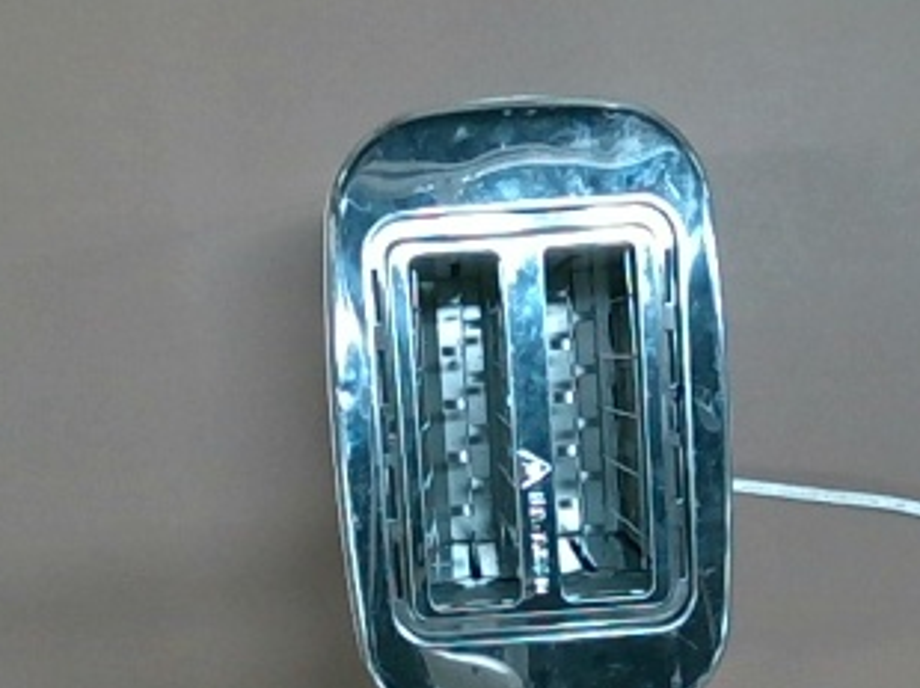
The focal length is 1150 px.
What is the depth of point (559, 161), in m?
0.435
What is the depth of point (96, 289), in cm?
61.3
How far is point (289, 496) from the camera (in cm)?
62.6
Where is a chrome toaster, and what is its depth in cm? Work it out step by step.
Position in the image: (523, 262)
Edge pixels: (332, 427), (727, 406)
Apparent size = sqrt((727 - 332)^2 + (427 - 406)^2) = 396 px
Physical size: about 15.4 cm
Depth = focal length * physical size / apparent size = 1150 * 15.4 / 396 = 44.7 cm
